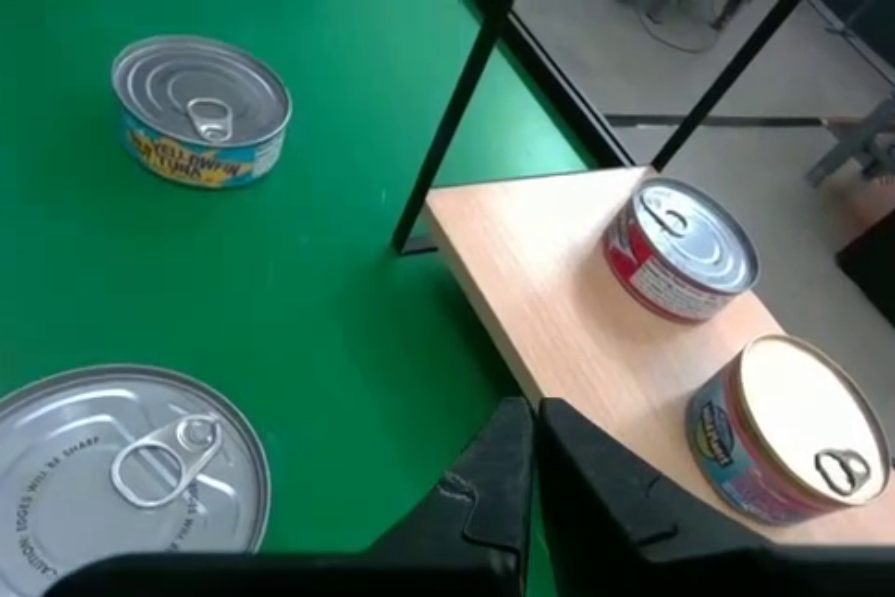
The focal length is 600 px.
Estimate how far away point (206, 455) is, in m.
0.183
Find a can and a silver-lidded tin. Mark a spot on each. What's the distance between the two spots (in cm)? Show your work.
Can: at (204, 97), depth ≈ 31.0 cm
Silver-lidded tin: at (681, 255), depth ≈ 32.3 cm
Gap across the image ≈ 26.4 cm
Depth gap = 32.3 - 31.0 = 1.3 cm
Straight-line distance = √(gap across the image² + depth gap²) = √(26.4² + 1.3²) = 26.4 cm
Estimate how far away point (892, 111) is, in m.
2.421
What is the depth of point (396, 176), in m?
0.383
